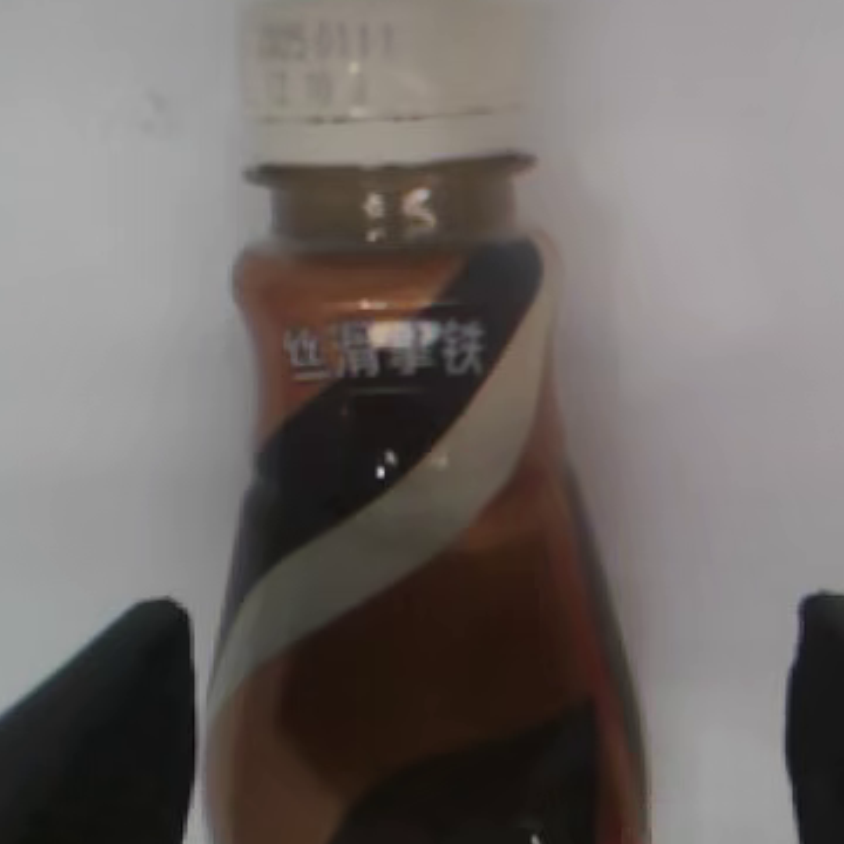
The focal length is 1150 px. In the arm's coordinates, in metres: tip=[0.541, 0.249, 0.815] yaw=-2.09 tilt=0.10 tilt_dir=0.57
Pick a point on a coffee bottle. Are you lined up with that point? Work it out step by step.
Coffee bottle: at (411, 624)
Going straight down, the gripper lands at: (491, 680)
Error right in the image ≈ -0.008 m
Error up in the image ≈ 0.007 m
Image right, in the arm's axes = (cos(yaw), sin(yaw)) = (cos(-2.09), sin(-2.09)) = (-0.496, -0.868)
Image up, in the arm's axes = (-sin(yaw), cos(yaw)) = (0.868, -0.496)
Move = error right * image right + error up * image up = -0.008 * (-0.496, -0.868) + 0.007 * (0.868, -0.496) = (0.010, 0.003) m
Target = tip + move = (0.541, 0.249) + (0.010, 0.003) = (0.551, 0.252) m
Length of the move = sqrt(0.010^2 + 0.003^2) = 0.010 m
Lined up (within 0.02 m)? 0.010 < 0.02, so yes
